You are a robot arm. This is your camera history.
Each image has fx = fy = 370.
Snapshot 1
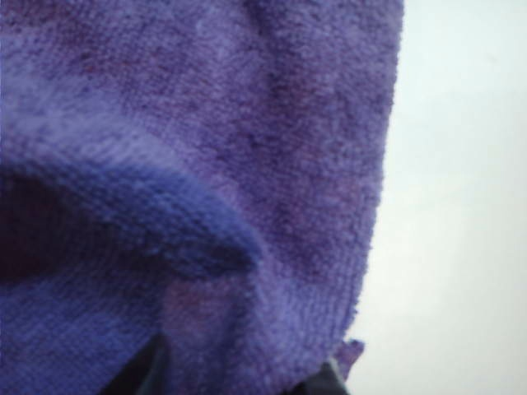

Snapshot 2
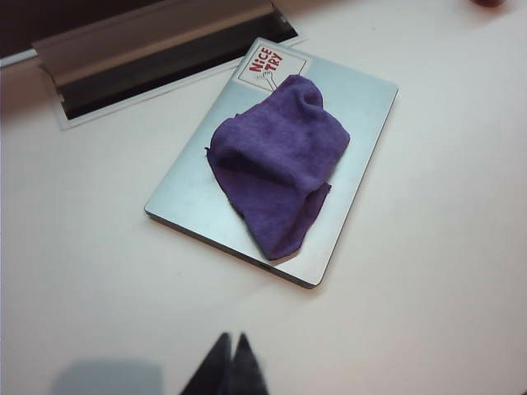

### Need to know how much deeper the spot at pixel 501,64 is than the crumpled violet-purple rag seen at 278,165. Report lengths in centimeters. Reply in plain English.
Seen from the camera, the spot at pixel 501,64 lies further off than the crumpled violet-purple rag seen at 278,165 by about 18.5 cm.

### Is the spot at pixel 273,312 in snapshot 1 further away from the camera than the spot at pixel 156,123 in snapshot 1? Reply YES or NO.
NO

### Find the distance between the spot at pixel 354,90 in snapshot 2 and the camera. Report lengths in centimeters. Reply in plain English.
Along the camera's viewing axis, the spot at pixel 354,90 in snapshot 2 is 53.5 cm out.

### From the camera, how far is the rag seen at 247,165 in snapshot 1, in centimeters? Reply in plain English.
The camera is separated from the rag seen at 247,165 in snapshot 1 by 10.6 cm.

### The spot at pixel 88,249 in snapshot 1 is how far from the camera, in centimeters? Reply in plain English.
The image puts the spot at pixel 88,249 in snapshot 1 at a depth of 9.0 cm.

